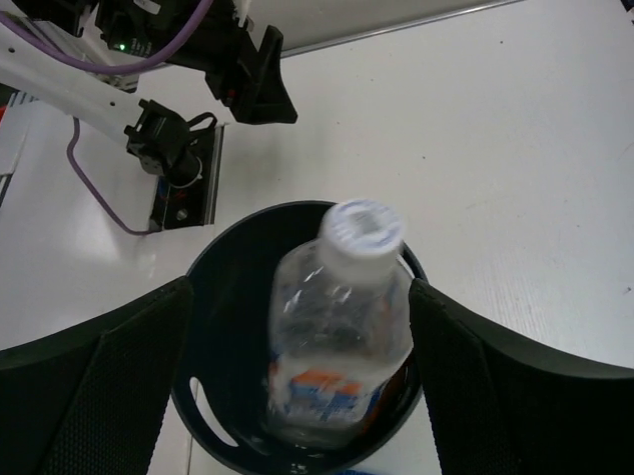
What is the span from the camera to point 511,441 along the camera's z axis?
7.1cm

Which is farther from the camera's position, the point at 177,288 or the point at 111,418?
the point at 177,288

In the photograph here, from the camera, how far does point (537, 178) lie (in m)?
0.519

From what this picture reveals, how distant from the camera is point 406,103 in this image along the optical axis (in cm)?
62.9

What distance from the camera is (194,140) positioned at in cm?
70.7

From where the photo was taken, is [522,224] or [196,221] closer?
[522,224]

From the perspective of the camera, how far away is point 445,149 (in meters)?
0.574

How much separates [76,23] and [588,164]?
0.593 m

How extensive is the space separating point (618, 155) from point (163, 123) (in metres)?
0.609

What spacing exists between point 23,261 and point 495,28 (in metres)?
0.921

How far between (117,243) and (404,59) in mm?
581

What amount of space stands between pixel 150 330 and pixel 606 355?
48.0 cm

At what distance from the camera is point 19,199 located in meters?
0.786

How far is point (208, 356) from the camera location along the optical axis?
322mm

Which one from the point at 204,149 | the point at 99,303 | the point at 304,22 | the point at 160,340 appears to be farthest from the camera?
the point at 304,22

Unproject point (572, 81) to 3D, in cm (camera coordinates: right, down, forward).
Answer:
(37.0, -22.7, 56.7)

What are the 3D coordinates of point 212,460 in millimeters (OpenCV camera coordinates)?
(-128, 275, 474)

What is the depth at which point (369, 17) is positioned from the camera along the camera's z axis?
0.760 meters

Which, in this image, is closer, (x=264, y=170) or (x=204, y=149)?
(x=264, y=170)

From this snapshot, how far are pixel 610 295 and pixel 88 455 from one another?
521 mm

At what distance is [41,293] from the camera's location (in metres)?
0.664

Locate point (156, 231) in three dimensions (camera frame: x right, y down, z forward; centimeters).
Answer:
(-26.7, -1.0, 65.0)

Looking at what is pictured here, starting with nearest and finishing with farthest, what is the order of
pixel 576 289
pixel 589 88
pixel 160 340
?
pixel 160 340 < pixel 576 289 < pixel 589 88
